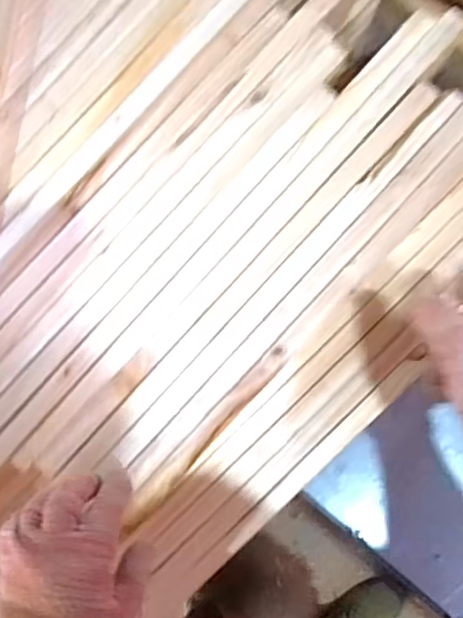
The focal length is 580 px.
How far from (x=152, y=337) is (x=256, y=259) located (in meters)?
0.107

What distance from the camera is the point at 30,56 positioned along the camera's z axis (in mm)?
518

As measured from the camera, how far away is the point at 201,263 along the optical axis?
0.490m

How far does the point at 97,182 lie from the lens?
50.1 cm

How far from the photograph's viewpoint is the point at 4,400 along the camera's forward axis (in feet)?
1.471

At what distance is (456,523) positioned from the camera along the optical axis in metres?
0.532

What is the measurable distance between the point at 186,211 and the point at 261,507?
0.260m

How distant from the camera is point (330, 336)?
0.526 meters

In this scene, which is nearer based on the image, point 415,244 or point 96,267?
point 96,267

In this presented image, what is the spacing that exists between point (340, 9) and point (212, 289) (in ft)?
0.861

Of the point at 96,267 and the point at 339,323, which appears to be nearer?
the point at 96,267

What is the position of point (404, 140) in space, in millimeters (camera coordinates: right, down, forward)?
(133, -126, 519)

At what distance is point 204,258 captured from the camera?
19.35 inches

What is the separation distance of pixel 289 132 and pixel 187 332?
7.14 inches

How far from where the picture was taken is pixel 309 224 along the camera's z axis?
500 mm

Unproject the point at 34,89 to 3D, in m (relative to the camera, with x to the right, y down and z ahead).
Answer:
(-0.169, -0.178, 0.512)

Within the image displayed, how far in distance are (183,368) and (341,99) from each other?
0.249 meters

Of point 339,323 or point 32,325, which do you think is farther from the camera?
point 339,323

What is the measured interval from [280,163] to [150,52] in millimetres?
145

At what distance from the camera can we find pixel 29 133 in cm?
50.2

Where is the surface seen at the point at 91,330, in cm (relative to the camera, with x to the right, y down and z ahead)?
(-11.6, 2.0, 46.9)
